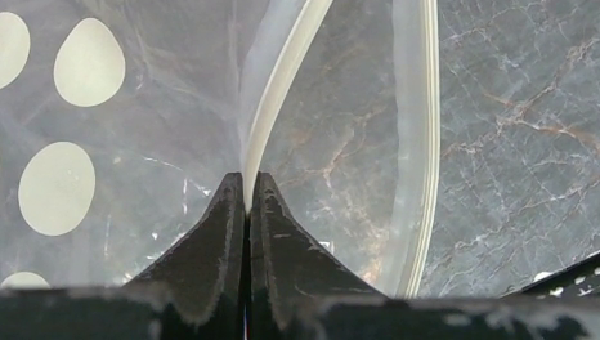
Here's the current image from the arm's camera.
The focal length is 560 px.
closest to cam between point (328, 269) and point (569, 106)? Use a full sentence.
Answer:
Of the two, point (328, 269) and point (569, 106), the one nearest the camera is point (328, 269).
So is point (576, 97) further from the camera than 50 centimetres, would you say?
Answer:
No.
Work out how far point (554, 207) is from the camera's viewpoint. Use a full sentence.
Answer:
In camera coordinates, point (554, 207) has a depth of 36.1 centimetres.
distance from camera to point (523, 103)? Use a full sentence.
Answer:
The range from the camera to point (523, 103) is 36.0 centimetres.
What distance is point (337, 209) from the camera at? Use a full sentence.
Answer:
The estimated depth of point (337, 209) from the camera is 33.7 centimetres.
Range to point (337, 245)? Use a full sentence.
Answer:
The distance between the lens and point (337, 245) is 33.7 centimetres.
